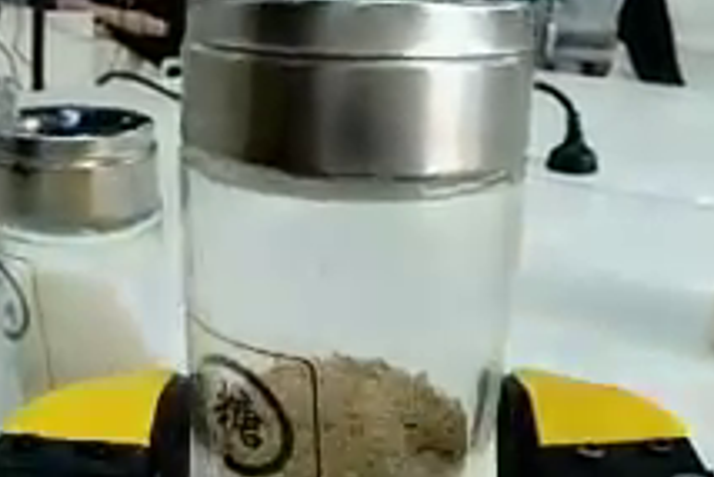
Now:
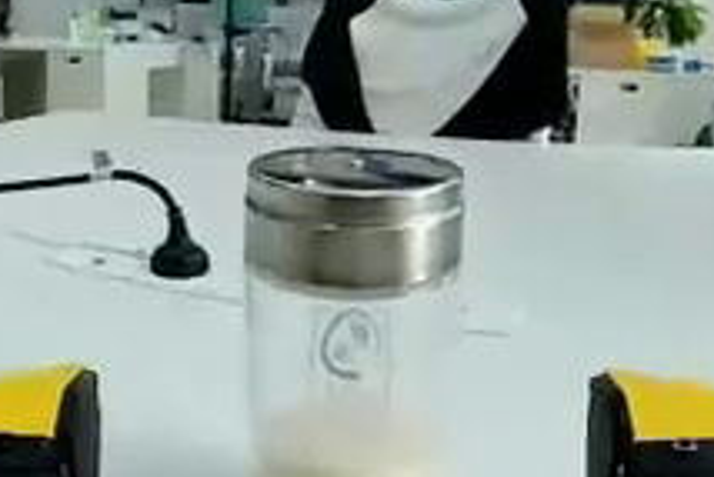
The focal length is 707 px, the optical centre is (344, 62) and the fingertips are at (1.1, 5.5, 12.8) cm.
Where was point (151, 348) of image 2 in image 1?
[552, 229]
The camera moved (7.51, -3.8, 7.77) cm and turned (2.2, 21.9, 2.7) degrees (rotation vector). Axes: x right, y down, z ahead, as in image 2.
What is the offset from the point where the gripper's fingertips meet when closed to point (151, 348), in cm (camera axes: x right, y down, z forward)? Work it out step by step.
Match in image 1: (552, 229)
Lens distortion: too large to triangulate
Depth by eye ≈ 30.8 cm
Right of the camera ≈ -9.2 cm
Down from the camera ≈ 13.6 cm
From the fingertips = (right, down, depth) - fingertips = (-9.2, 13.6, 30.8) - (1.1, 5.5, 12.8) = (-10.3, 8.1, 18.0) cm
Between the fingers? no
